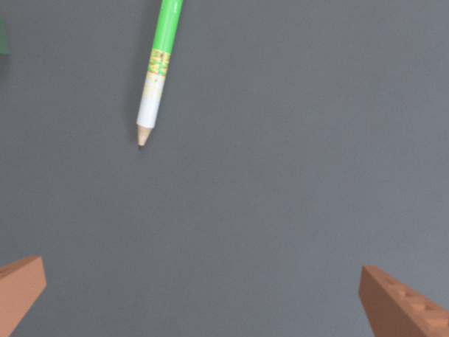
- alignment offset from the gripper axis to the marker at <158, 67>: 4 cm left, 7 cm up
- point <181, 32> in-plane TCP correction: 3 cm left, 9 cm up
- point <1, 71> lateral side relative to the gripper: left
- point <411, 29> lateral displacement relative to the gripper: 11 cm right
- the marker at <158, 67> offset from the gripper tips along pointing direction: 12 cm
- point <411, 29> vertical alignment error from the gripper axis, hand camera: 9 cm up
